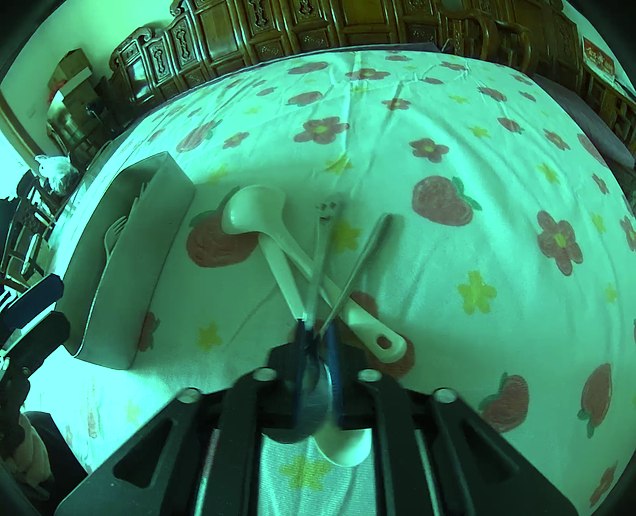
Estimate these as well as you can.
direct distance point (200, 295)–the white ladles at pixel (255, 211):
0.074 m
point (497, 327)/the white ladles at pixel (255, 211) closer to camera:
Point (497, 327)
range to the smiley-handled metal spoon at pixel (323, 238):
0.161 m
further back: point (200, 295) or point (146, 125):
Point (146, 125)
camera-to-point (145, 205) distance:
0.163 m
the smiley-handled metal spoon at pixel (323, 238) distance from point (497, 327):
0.124 m
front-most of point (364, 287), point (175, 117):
Point (364, 287)
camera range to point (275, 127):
0.249 m
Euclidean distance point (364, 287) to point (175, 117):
0.557 m
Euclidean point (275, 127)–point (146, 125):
0.550 m
